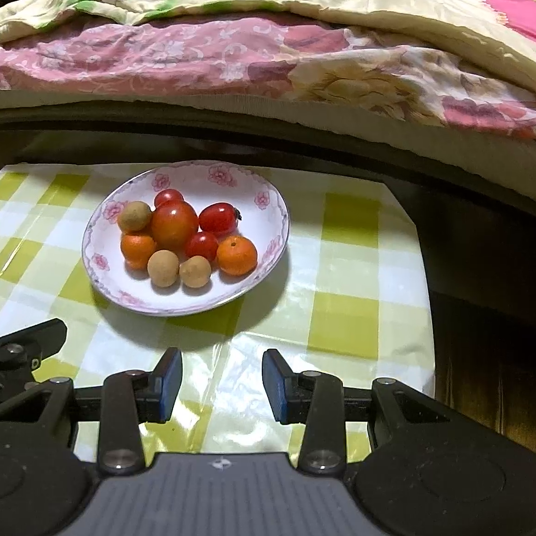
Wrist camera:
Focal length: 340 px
Where should a robot be, right or left of the big tomato located at 174,224, to push it away from the side edge of the picture it's nearest?
=> left
A hand reaching in from which edge of the photo is more likely to knock the big tomato located at 174,224, left or right?
=> left
